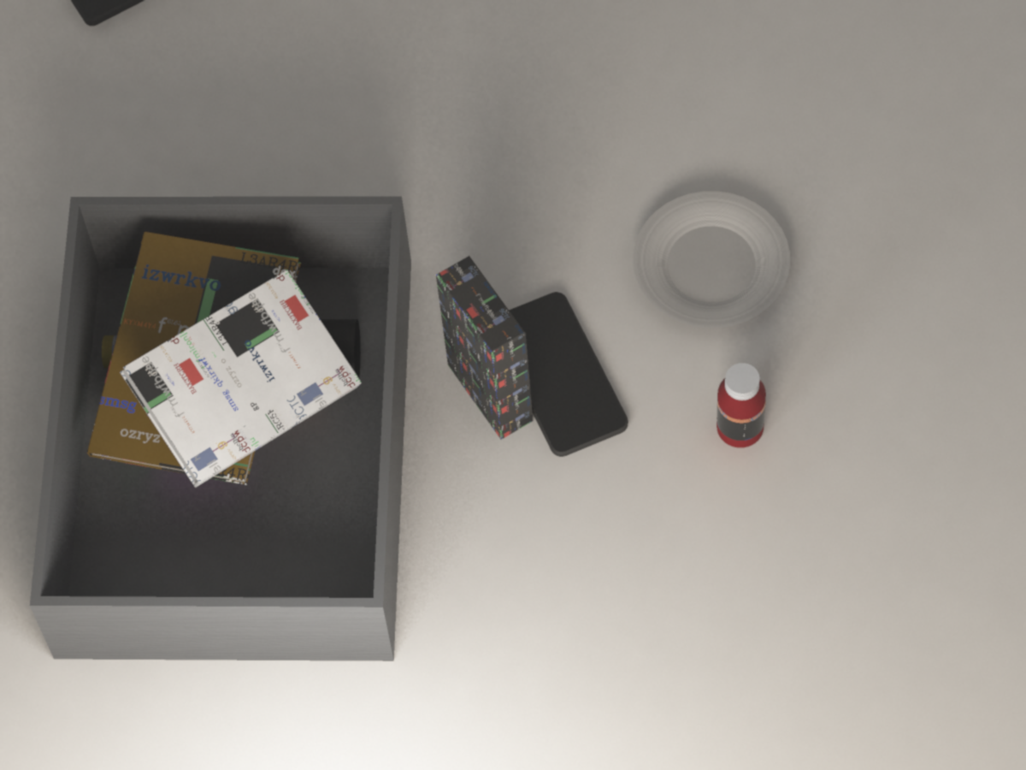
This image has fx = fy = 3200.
[request] what's the real distance the book at (240, 378) to pixel (420, 200)
Roughly is fine. Answer in a sentence.
[reply] Measured in 3D, the distance from the book at (240, 378) to pixel (420, 200) is 1 ft.
[request] What's the distance from my viewpoint to the book at (240, 378)? Roughly is fine. Answer in a sentence.
[reply] The book at (240, 378) appears at a camera distance of 9 ft.
[request] Please report the distance between the lens and the phone at (567, 378). Roughly is fine. Answer in a sentence.
[reply] From the viewpoint of this photo, the phone at (567, 378) is 10 ft away.
[request] Tell me how far into the scene the box at (485, 347) sits, measured from the camera. Roughly is fine. Answer in a sentence.
[reply] From where the picture was taken, the box at (485, 347) is about 9 ft away.
